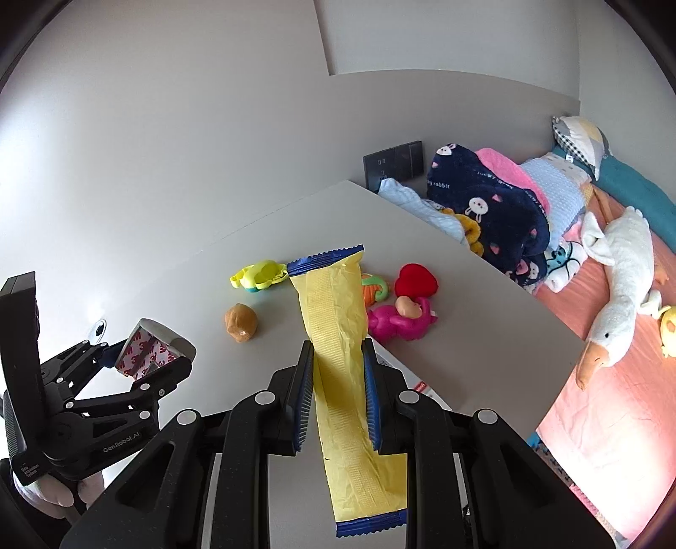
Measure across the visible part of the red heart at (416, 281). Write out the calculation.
True size ≈ 4.6 cm
Edge pixels: (395, 281), (437, 281)
Apparent size = 437 − 395 = 42 px
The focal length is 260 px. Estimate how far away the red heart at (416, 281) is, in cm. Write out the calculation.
Distance from the camera = focal length × true size / apparent size = 260 × 4.6 / 42 = 28.5 cm
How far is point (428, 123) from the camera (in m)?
0.508
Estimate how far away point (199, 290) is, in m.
0.348
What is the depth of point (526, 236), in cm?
37.3
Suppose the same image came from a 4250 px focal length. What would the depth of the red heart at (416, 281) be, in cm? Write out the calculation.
Distance from the camera = focal length × true size / apparent size = 4250 × 4.6 / 42 = 465.5 cm
